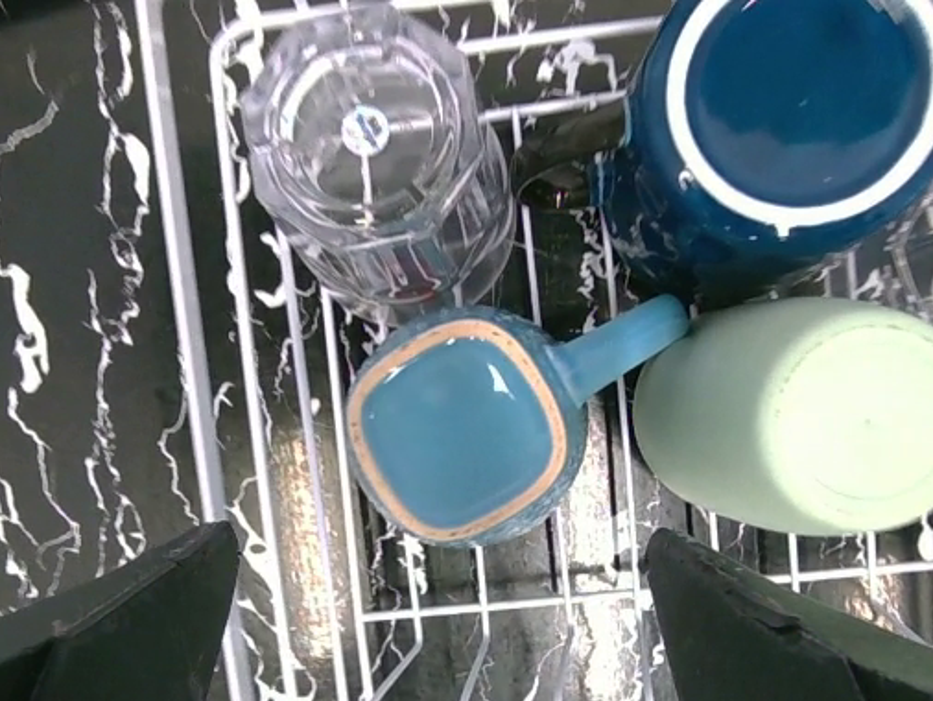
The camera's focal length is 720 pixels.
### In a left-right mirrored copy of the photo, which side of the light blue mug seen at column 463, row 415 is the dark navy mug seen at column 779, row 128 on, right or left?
Left

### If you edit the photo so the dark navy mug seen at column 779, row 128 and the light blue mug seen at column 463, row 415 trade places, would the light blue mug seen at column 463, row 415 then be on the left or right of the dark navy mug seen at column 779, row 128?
Right

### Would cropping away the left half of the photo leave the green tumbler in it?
Yes

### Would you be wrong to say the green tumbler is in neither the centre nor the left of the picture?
No

